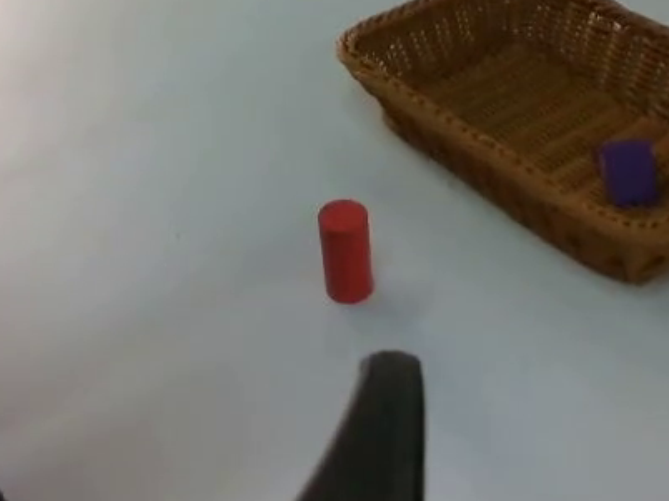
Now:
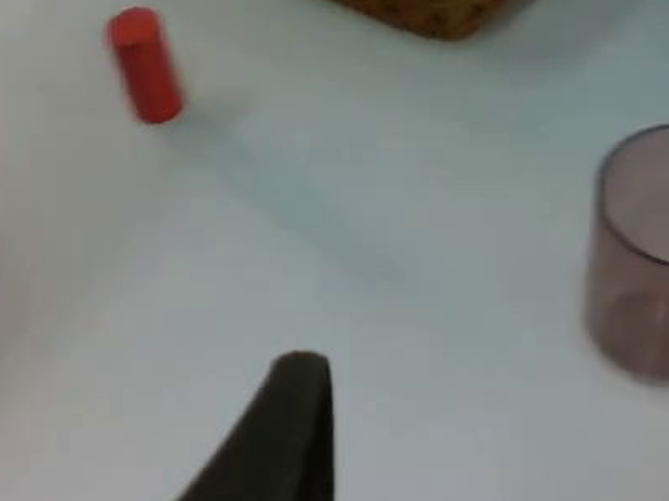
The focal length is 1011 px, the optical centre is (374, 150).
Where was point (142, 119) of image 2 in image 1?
[332, 297]
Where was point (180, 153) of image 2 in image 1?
[358, 338]
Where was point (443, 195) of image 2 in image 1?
[598, 432]
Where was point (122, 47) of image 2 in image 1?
[330, 232]
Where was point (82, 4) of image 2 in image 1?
[295, 185]
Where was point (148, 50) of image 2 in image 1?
[352, 240]
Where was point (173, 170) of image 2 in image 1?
[350, 353]
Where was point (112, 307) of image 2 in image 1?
[276, 470]
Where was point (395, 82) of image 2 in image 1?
[565, 312]
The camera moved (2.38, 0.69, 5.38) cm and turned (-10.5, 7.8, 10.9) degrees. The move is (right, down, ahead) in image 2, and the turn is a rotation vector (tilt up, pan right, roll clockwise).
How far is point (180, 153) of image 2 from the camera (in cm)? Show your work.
In image 1: (358, 338)
Lens distortion: small
With the camera's turn undone = (358, 338) rotated by (10.5, -7.8, -10.9) degrees = (239, 165)
Disparity in x = 239 − 180 = 59 px
Pixels from centre = 239 − 374 = -135 px
Depth = (focal length × move right − pixels from centre × move ahead) / disparity = (1011 × 2.38 − (-135) × 5.38) / 59 = (2406.18 − (-726.3)) / 59 = 3132.48 / 59 = 53.1 cm
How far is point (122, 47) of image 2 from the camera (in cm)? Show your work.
In image 1: (330, 232)
Lens distortion: small
With the camera's turn undone = (330, 232) rotated by (10.5, -7.8, -10.9) degrees = (190, 67)
Disparity in x = 190 − 122 = 68 px
Pixels from centre = 190 − 374 = -184 px
Depth = (focal length × move right − pixels from centre × move ahead) / disparity = (1011 × 2.38 − (-184) × 5.38) / 68 = (2406.18 − (-989.92)) / 68 = 3396.1 / 68 = 49.9 cm
